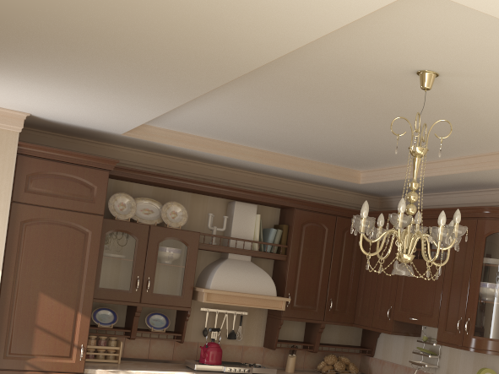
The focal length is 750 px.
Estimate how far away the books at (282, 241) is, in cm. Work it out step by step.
Edges: (281, 223), (281, 254)
True size ~ 26.4 cm
Apparent size = 254 - 223 = 31 px
Distance from the camera = focal length * true size / apparent size = 750 * 26.4 / 31 = 638.7 cm
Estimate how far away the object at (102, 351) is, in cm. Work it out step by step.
Edges: (86, 350), (122, 350)
True size ~ 27.5 cm
Apparent size = 122 - 86 = 36 px
Distance from the camera = focal length * true size / apparent size = 750 * 27.5 / 36 = 572.9 cm
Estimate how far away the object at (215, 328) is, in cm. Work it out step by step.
Edges: (216, 311), (215, 341)
True size ~ 25.3 cm
Apparent size = sqrt((216 - 215)**2 + (341 - 311)**2) = 30 px
Distance from the camera = focal length * true size / apparent size = 750 * 25.3 / 30 = 632.5 cm
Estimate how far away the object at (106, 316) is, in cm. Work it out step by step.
Edges: (91, 317), (117, 317)
True size ~ 19.8 cm
Apparent size = 117 - 91 = 26 px
Distance from the camera = focal length * true size / apparent size = 750 * 19.8 / 26 = 571.2 cm
